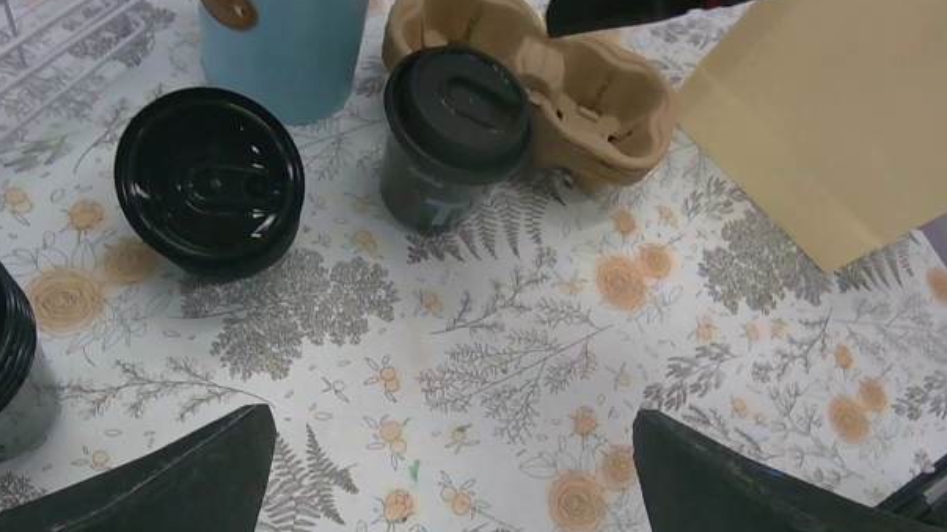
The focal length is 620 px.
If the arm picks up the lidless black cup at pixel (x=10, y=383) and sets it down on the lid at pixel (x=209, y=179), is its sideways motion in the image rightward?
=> yes
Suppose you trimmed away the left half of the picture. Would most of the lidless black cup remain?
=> no
